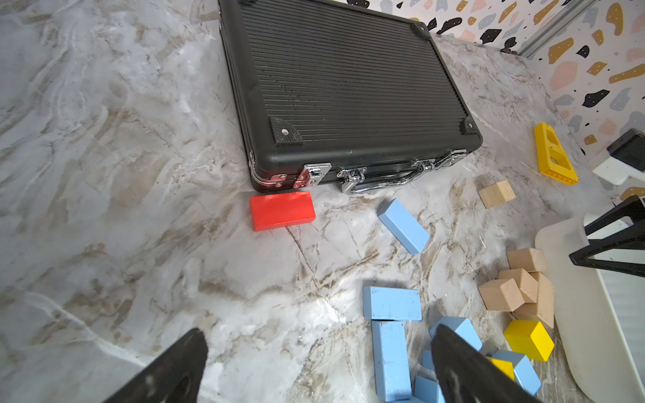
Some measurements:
(1) closer one? the spot at [389, 168] / the spot at [172, 286]
Solution: spot at [172, 286]
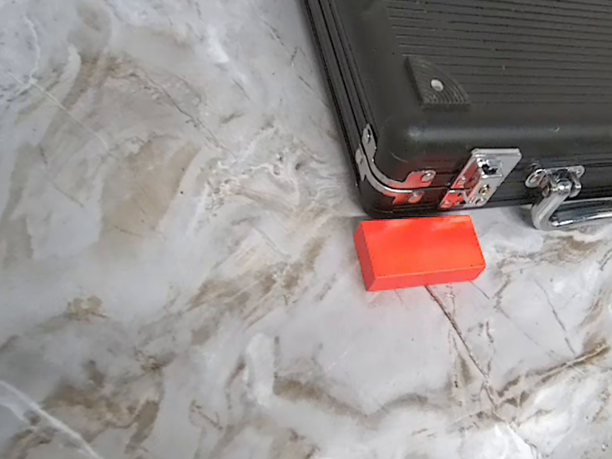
(2) closer one? the spot at [350, 269] / the spot at [159, 421]
Solution: spot at [159, 421]
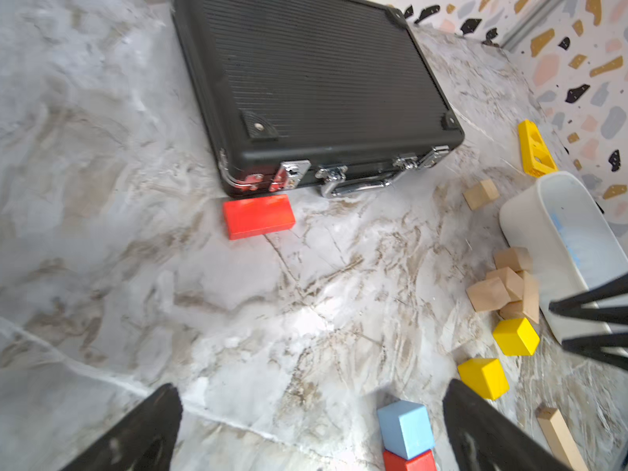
(3) closer one? the spot at [521, 353] / the spot at [198, 288]
Solution: spot at [198, 288]
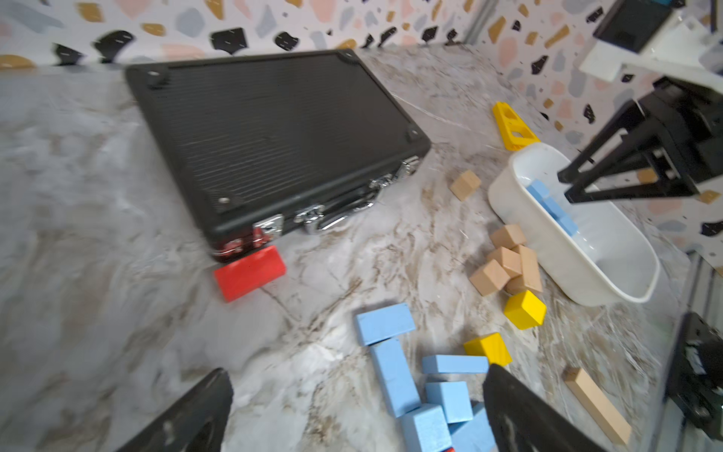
(4) closer one? the spot at [534, 288] / the spot at [348, 387]
Solution: spot at [348, 387]
